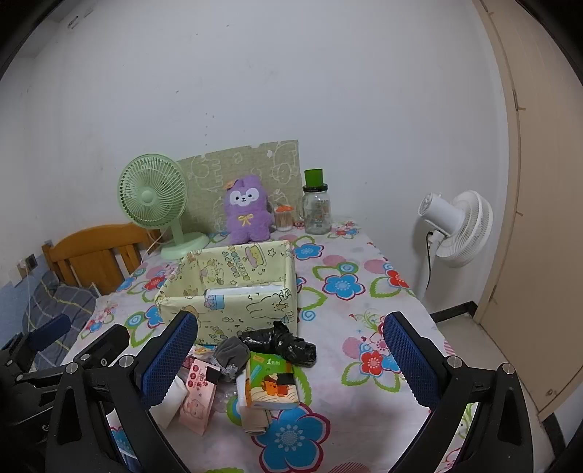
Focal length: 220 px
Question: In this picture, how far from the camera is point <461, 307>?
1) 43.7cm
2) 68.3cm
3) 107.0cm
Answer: 3)

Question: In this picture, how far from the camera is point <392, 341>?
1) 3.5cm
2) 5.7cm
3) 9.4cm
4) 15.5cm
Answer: 3)

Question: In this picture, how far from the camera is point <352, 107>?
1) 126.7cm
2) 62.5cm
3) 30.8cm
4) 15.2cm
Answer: 2)

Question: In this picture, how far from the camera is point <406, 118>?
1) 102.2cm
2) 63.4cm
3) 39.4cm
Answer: 2)

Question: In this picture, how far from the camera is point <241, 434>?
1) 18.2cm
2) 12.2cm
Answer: 1)

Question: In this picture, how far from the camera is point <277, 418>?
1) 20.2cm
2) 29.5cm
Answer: 1)

